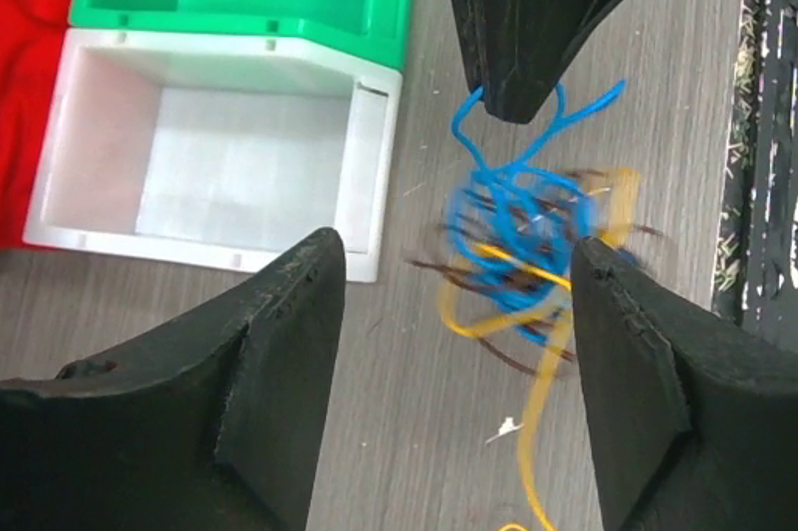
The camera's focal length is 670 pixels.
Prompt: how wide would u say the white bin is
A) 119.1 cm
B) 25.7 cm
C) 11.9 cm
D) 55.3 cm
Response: C

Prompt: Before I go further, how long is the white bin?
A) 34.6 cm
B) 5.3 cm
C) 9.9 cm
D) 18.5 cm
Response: D

